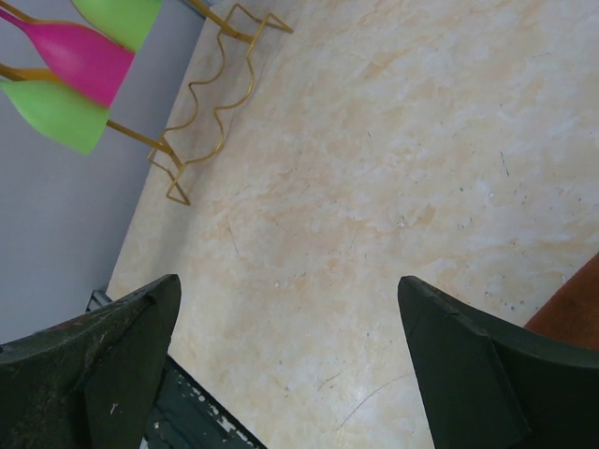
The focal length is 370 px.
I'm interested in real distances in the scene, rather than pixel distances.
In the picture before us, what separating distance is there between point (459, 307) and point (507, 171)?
244mm

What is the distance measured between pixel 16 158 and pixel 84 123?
34.3 cm

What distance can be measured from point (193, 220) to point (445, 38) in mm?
454

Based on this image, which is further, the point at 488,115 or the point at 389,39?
the point at 389,39

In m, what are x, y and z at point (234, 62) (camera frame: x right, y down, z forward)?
(-0.122, -0.311, 0.687)

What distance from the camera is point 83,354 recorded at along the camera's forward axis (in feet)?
0.261

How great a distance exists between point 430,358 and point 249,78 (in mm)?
611

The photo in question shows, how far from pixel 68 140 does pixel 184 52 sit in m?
0.512

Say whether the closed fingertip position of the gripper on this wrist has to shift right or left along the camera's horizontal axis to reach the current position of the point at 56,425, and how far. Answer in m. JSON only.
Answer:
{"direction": "left", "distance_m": 0.044}

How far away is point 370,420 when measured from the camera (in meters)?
0.320

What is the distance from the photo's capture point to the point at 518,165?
0.972 ft

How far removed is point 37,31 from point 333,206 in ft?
1.349

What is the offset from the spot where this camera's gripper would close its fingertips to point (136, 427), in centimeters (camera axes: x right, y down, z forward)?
(-4.4, 3.9, -4.3)

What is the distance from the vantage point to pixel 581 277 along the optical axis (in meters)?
0.243

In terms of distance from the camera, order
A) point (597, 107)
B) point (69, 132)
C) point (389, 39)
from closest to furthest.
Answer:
point (597, 107) → point (389, 39) → point (69, 132)

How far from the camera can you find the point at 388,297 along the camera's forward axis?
0.341 meters

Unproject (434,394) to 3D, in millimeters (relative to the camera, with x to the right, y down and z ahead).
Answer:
(41, 51, 111)

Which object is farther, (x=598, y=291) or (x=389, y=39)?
(x=389, y=39)

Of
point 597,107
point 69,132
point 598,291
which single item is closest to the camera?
point 598,291

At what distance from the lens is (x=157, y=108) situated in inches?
34.31

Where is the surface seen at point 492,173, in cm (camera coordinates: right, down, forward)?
(16.4, -4.6, 30.8)

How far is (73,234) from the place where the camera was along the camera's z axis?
791 millimetres

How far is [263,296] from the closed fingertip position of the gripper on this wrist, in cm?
31.7

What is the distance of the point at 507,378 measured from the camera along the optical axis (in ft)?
0.244

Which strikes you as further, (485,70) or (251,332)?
(251,332)

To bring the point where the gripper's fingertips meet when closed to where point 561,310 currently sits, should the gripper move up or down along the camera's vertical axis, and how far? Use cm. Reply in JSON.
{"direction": "down", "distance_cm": 3.5}

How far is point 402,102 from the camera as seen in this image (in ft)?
1.291
